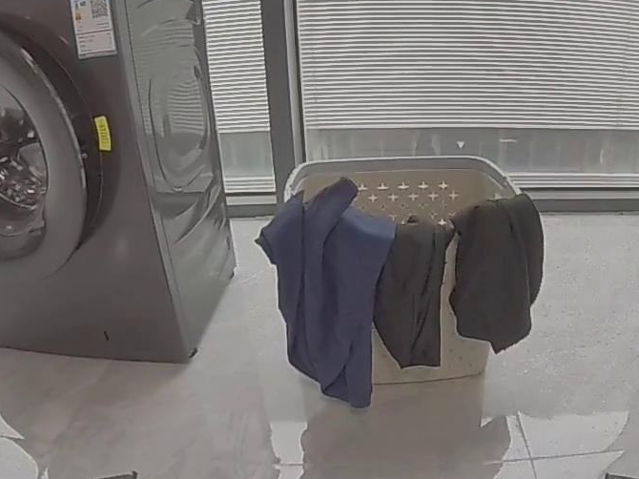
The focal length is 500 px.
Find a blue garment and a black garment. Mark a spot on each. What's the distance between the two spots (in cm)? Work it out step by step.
Blue garment: pixel (327, 250), depth ≈ 69.5 cm
Black garment: pixel (499, 235), depth ≈ 71.4 cm
Difference in the image plane ≈ 25.1 cm
Depth difference = 71.4 - 69.5 = 1.9 cm
Distance = √(difference in the image plane² + depth difference²) = √(25.1² + 1.9²) = 25.2 cm
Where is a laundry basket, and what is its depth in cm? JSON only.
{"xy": [397, 189], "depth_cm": 96.5}
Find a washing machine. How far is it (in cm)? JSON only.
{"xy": [34, 52], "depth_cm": 63.6}
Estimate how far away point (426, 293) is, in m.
0.729
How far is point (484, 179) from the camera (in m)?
0.923
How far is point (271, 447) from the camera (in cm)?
76.1
